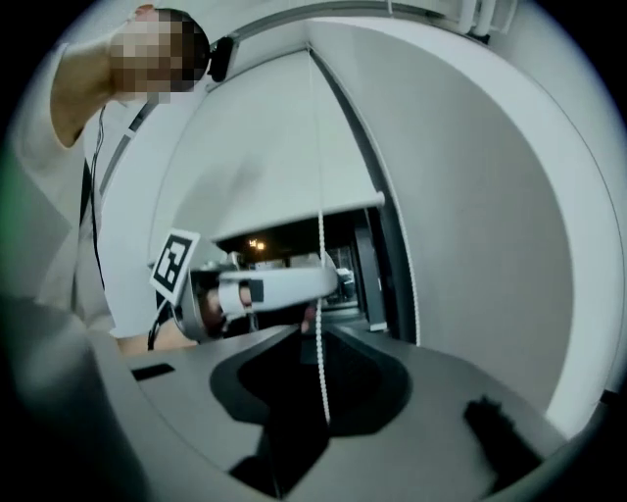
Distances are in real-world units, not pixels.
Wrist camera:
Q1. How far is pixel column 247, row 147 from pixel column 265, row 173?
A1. About 13.6 centimetres

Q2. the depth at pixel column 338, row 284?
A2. About 13.2 centimetres

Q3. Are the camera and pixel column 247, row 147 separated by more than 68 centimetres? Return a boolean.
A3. False

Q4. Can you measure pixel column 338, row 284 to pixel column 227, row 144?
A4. About 53.0 centimetres

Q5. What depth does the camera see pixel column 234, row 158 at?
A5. About 34.6 centimetres

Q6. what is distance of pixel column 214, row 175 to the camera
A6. About 35.5 centimetres

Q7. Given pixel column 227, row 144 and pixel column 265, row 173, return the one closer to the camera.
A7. Pixel column 265, row 173

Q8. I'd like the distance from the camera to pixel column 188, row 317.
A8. About 9.8 centimetres

